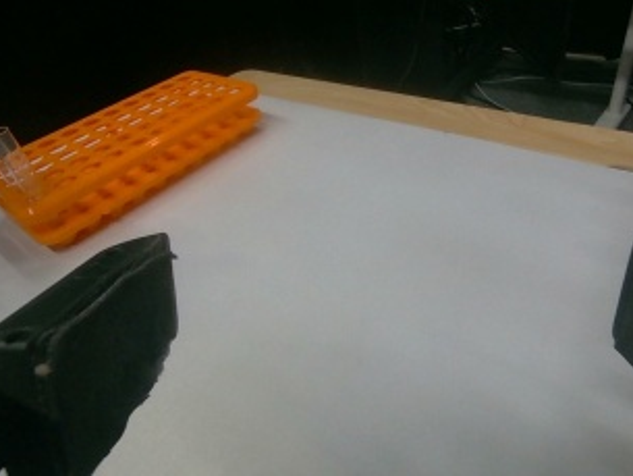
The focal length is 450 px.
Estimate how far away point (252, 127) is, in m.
0.487
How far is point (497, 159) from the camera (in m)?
0.380
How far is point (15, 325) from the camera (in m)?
0.057
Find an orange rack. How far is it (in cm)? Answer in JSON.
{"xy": [115, 156], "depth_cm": 38.3}
